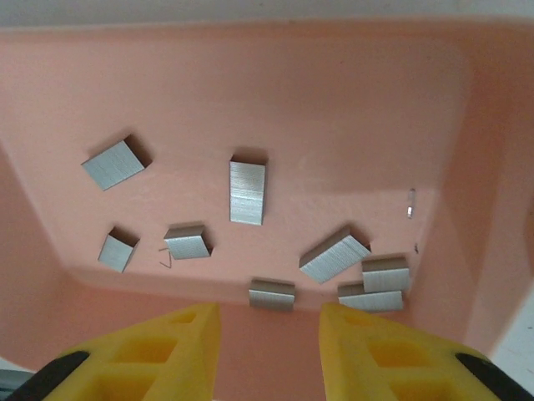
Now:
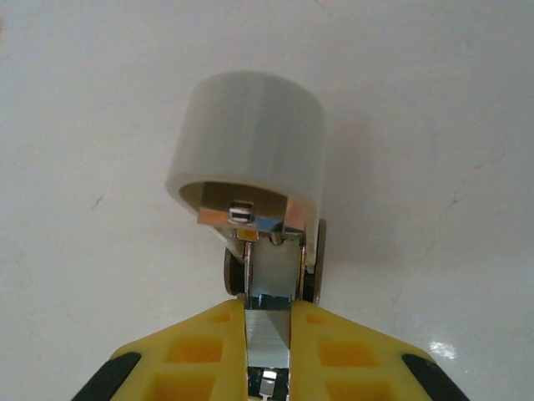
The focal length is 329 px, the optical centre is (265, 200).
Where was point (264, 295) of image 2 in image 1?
moved
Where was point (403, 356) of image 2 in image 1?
on the gripper
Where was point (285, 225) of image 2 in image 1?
moved
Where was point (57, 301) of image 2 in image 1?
out of view
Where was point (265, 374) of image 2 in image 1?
moved
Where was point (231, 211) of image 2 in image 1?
moved
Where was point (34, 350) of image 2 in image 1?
out of view
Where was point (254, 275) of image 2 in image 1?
moved
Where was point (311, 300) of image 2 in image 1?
on the gripper
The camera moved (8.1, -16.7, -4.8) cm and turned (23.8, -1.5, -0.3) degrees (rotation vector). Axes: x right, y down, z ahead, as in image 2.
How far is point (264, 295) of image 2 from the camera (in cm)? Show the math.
Match in image 1: it moved, so can't triangulate
Depth ≈ 8.9 cm
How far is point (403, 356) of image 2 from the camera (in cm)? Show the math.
Match in image 1: it moves with the camera, so can't triangulate
Depth ≈ 6.3 cm
